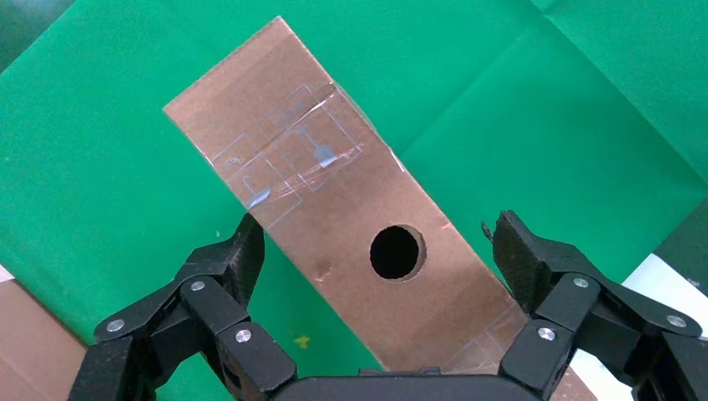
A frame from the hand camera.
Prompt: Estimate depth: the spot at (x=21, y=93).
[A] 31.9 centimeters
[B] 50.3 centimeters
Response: A

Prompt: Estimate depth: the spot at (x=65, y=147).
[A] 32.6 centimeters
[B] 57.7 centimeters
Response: A

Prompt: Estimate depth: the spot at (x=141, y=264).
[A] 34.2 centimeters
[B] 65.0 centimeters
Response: A

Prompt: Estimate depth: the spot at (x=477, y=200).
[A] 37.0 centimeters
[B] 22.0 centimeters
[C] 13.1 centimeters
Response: A

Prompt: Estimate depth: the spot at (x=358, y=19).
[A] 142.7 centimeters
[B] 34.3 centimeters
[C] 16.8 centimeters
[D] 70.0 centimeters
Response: B

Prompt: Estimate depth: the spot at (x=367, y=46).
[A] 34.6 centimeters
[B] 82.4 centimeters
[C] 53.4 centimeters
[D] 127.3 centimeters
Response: A

